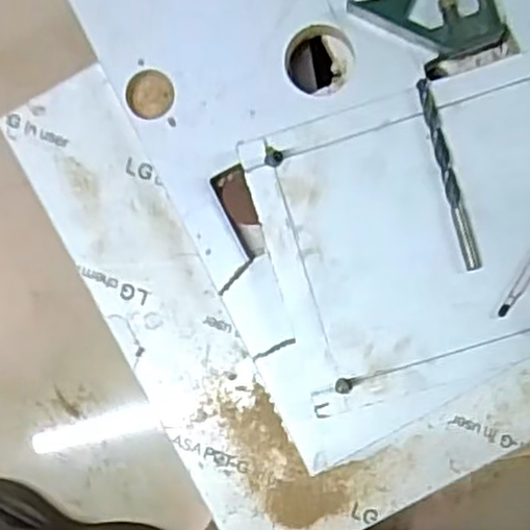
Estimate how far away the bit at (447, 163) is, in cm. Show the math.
Edges: (421, 78), (475, 270)
Actual size ≈ 13.9 cm
Apparent size = sqrt((475 - 421)^2 + (270 - 78)^2) = 199 px
Focal length ≈ 750 px
Distance from the camera = focal length * actual size / apparent size = 750 * 13.9 / 199 = 52.4 cm
